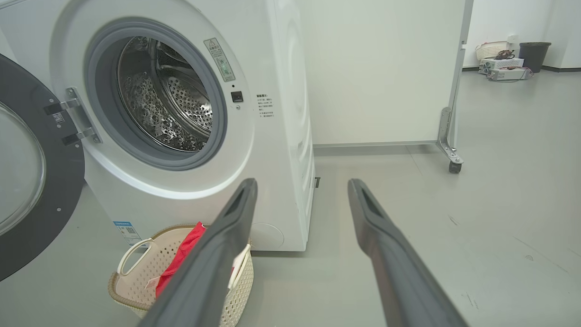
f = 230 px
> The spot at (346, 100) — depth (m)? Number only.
1.008
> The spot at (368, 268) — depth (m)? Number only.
0.600
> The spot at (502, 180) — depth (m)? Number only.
0.842
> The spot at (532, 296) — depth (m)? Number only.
0.480
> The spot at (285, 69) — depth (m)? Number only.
0.457
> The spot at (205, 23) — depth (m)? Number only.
0.401
